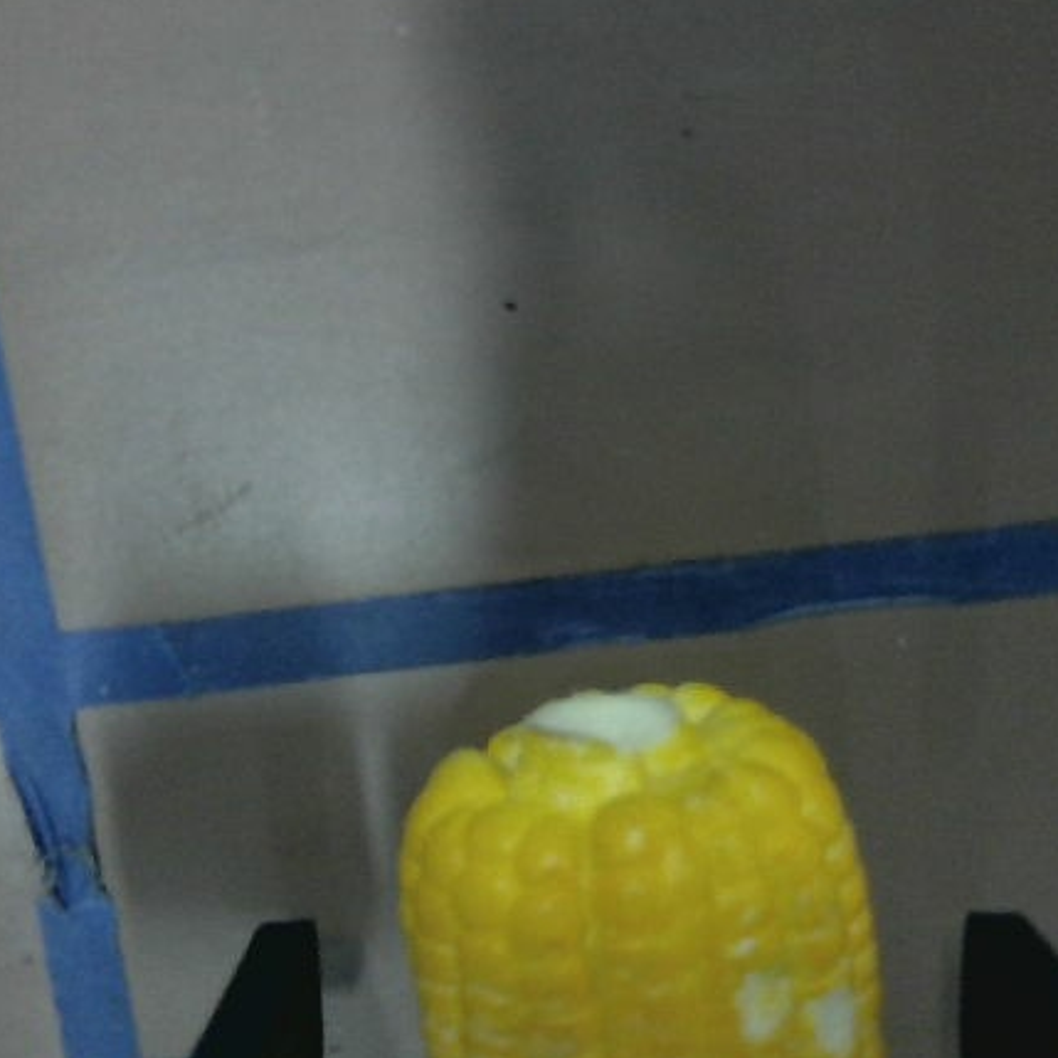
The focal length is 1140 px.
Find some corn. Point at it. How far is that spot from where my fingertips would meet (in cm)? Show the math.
Where the fingertips would meet: pixel (633, 954), depth ≈ 16.0 cm
Corn: pixel (639, 916), depth ≈ 10.9 cm
Forward = object depth - fingertip depth = 10.9 - 16.0 = -5.1 cm
Right of the fingertips ≈ -0.3 cm
Down from the fingertips ≈ -2.2 cm
Straight-line distance = √(forward² + right² + down²) = √((-5.1)² + (-0.3)² + (-2.2)²) = 5.6 cm
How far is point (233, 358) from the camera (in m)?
0.14
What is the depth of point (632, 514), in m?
0.14
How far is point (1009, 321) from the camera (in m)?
0.14
